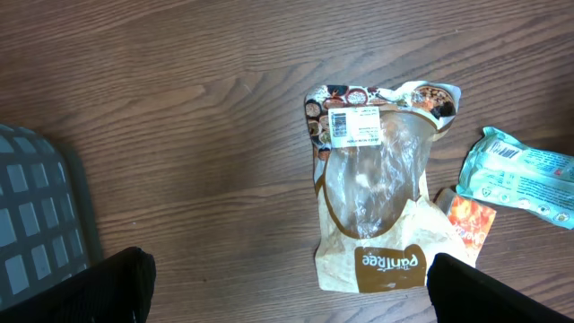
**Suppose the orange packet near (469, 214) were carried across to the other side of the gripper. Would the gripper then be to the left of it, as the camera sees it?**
no

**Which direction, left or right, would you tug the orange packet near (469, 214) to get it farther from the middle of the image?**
right

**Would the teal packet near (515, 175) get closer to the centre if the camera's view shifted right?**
yes

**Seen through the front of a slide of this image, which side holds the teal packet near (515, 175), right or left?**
right

